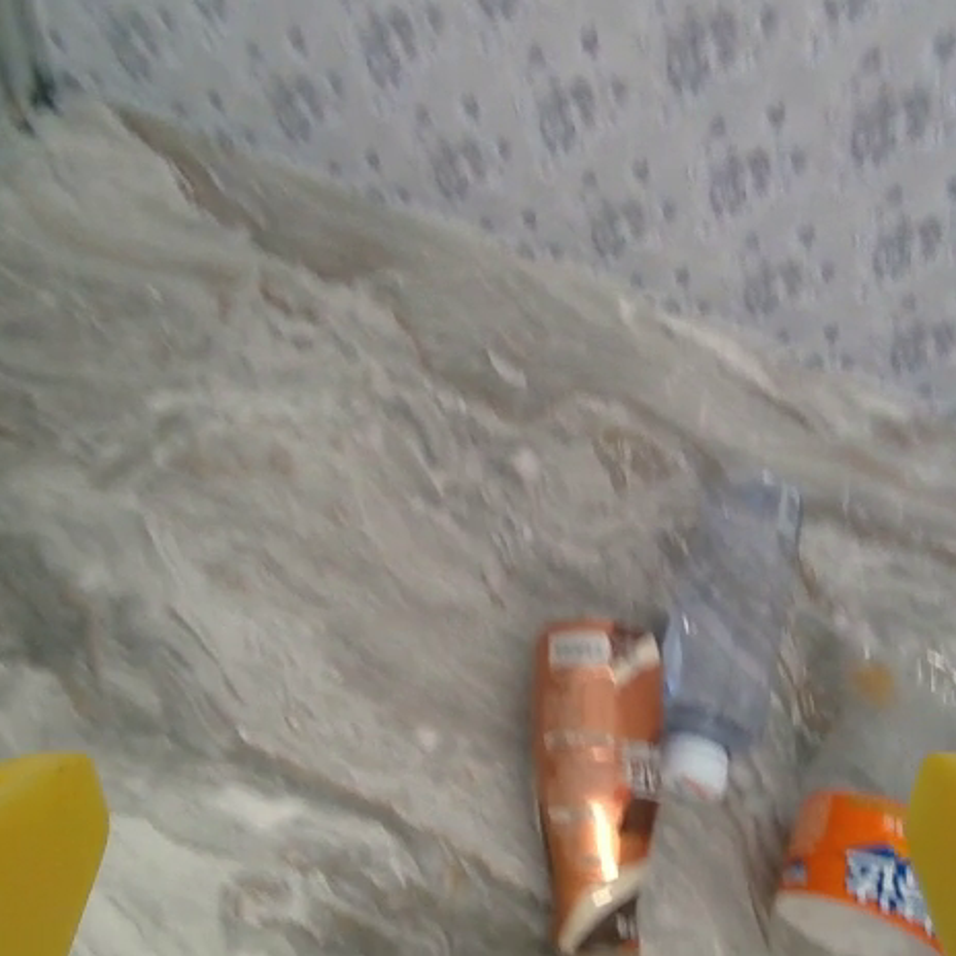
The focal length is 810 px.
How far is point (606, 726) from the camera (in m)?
0.344
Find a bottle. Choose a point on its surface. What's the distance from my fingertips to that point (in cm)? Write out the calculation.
Where the fingertips would meet: pixel (503, 799), depth ≈ 9.3 cm
Bottle: pixel (736, 575), depth ≈ 42.3 cm
Ahead = object depth - fingertip depth = 42.3 - 9.3 = 33.0 cm
Right of the fingertips ≈ 12.7 cm
Down from the fingertips ≈ 0.7 cm
Straight-line distance = √(ahead² + right² + down²) = √(33.0² + 12.7² + 0.7²) = 35.4 cm
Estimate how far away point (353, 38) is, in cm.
49.4
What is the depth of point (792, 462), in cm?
52.7
